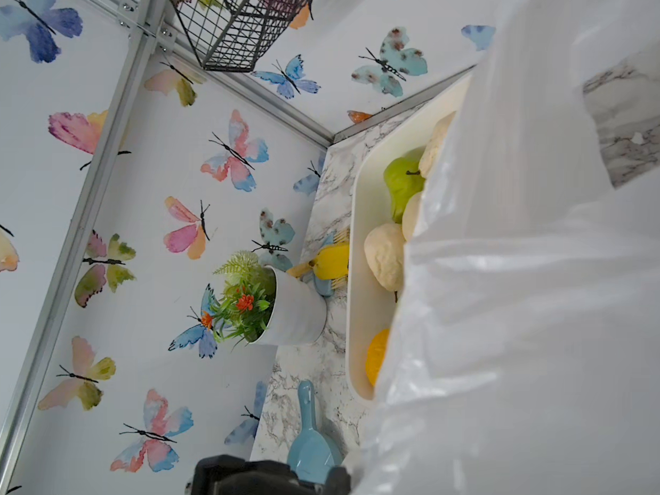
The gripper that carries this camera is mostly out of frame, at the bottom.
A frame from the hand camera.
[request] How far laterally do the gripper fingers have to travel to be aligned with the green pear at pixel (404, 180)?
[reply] right by 7.6 centimetres
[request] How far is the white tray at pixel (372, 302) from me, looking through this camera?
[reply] about 49.7 centimetres
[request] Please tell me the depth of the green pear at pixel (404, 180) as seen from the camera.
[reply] about 48.5 centimetres
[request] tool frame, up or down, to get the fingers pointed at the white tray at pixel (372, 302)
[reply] down
